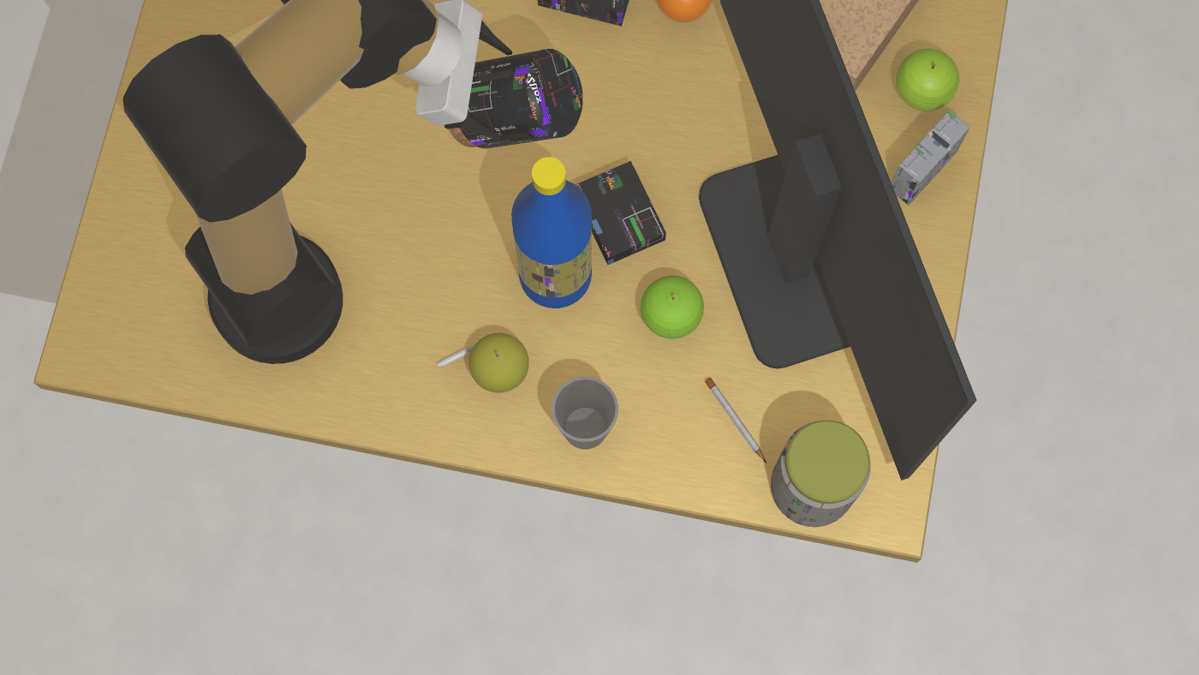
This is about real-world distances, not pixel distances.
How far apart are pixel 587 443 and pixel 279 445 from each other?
35.75 inches

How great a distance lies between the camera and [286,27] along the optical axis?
1.545 meters

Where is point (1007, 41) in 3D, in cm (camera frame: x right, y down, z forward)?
(61.3, -44.4, 276.7)

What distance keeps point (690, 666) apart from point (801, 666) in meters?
0.151

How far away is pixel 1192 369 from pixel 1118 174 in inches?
12.12

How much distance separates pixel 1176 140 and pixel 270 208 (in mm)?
1613

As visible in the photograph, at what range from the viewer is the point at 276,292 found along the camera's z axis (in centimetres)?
175.2

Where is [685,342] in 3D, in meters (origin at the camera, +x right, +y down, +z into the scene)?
(0.089, 0.005, 1.904)

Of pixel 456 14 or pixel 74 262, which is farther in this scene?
pixel 74 262

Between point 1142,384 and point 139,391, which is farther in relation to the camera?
point 1142,384

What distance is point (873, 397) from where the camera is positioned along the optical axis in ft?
5.888

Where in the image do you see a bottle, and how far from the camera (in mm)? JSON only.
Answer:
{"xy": [552, 236], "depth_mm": 1715}

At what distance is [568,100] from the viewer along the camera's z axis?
5.944ft

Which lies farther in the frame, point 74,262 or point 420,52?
point 74,262

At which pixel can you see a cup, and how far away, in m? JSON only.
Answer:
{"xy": [585, 411], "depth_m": 1.880}

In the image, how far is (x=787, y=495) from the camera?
1.776 metres

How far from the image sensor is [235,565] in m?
2.556

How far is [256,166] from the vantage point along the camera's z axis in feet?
4.783

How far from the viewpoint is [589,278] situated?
189.9 cm
